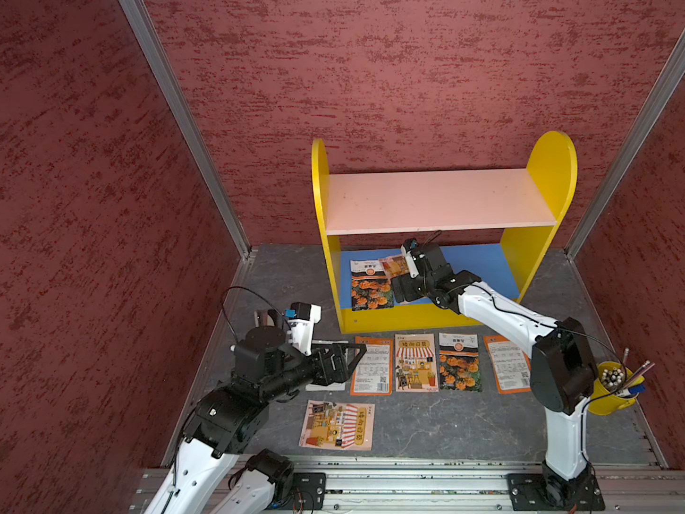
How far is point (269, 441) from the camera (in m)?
0.83
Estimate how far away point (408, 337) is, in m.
1.00
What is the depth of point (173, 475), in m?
0.43
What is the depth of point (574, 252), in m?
1.25
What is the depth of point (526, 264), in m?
0.84
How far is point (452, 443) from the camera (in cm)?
82.5
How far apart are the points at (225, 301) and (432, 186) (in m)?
0.79
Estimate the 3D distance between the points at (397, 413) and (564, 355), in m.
0.46
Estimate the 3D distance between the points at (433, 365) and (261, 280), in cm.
63.2
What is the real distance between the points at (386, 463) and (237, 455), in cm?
44.7
